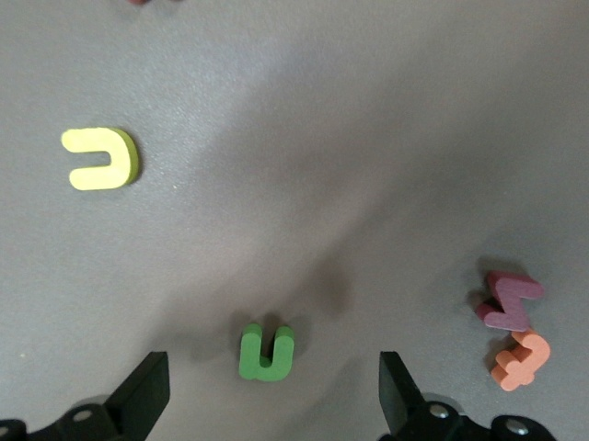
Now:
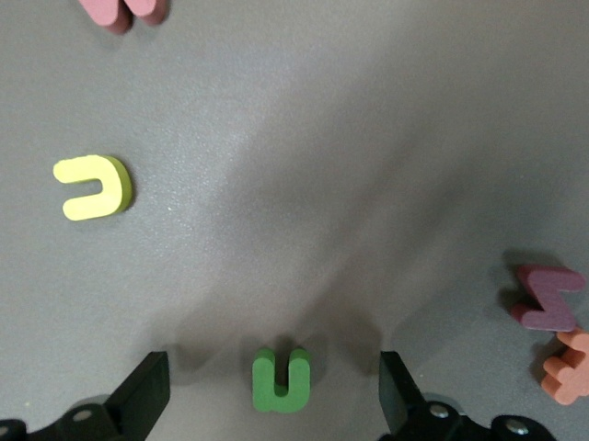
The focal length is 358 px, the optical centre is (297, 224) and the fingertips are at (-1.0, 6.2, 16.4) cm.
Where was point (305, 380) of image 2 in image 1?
[288, 354]
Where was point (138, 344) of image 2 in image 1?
[135, 311]
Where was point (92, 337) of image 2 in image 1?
[90, 301]
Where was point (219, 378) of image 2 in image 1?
[209, 348]
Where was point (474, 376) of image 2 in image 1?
[436, 361]
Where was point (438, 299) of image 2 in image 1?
[415, 293]
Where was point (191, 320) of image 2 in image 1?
[187, 292]
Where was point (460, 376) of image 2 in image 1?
[424, 361]
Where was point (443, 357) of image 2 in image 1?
[411, 344]
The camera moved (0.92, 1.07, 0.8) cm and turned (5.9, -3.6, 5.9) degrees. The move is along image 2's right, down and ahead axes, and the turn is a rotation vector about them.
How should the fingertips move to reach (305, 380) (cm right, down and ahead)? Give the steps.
In image 1: (288, 354)
Lens distortion: small
With the camera's turn undone = (288, 354) rotated by (-5.9, 3.6, -5.9) degrees = (327, 397)
Disparity in x = 327 - 305 = 22 px
Pixels from centre = 327 - 297 = 30 px
Depth = (focal length * move right - pixels from centre * move ahead) / disparity = (358 * 0.92 - 30 * 0.8) / 22 = (329.36 - 24) / 22 = 305.36 / 22 = 13.9 cm
Right of the camera = (x - centre x) * depth / focal length = (305 - 297) * 13.9 / 358 = 0.3 cm
Down from the camera = (y - centre y) * depth / focal length = (380 - 224) * 13.9 / 358 = 6.1 cm
From the fingertips = (right, down, depth) - fingertips = (0.3, 6.1, 13.9) - (-1.0, 6.2, 16.4) = (1.3, -0.1, -2.5) cm
Would the fingertips close on that exact spot? maybe
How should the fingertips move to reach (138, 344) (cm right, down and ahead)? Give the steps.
In image 1: (135, 311)
Lens distortion: small
With the camera's turn undone = (135, 311) rotated by (-5.9, 3.6, -5.9) degrees = (168, 364)
Disparity in x = 168 - 138 = 30 px
Pixels from centre = 168 - 297 = -129 px
Depth = (focal length * move right - pixels from centre * move ahead) / disparity = (358 * 0.92 - (-129) * 0.8) / 30 = (329.36 - (-103.2)) / 30 = 432.56 / 30 = 14.4 cm
Right of the camera = (x - centre x) * depth / focal length = (138 - 297) * 14.4 / 358 = -6.4 cm
Down from the camera = (y - centre y) * depth / focal length = (344 - 224) * 14.4 / 358 = 4.8 cm
From the fingertips = (right, down, depth) - fingertips = (-6.4, 4.8, 14.4) - (-1.0, 6.2, 16.4) = (-5.4, -1.4, -2.0) cm
Would the fingertips close on that exact spot? no
